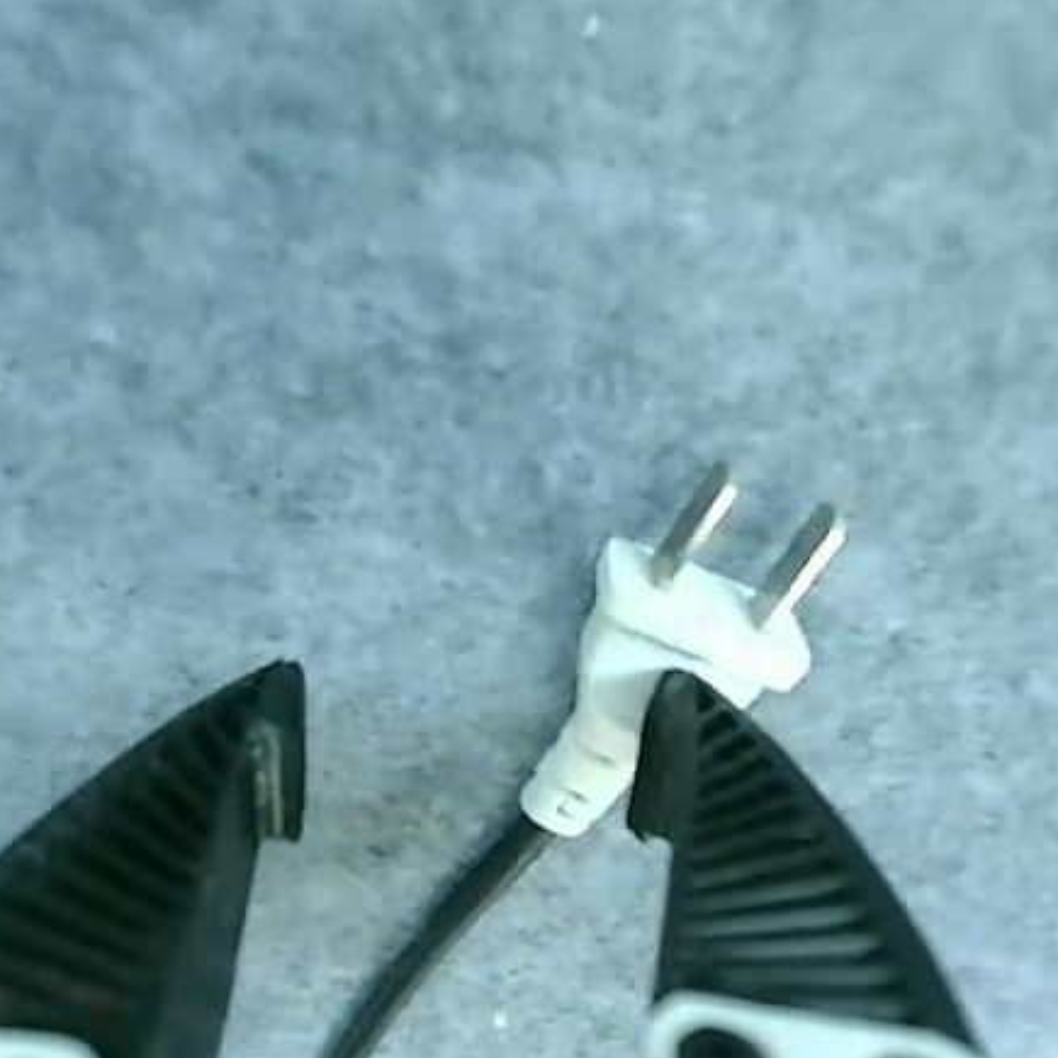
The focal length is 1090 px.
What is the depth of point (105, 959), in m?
0.084
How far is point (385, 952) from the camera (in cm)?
15.4
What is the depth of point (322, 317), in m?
0.109
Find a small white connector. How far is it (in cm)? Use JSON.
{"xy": [667, 614], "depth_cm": 12.2}
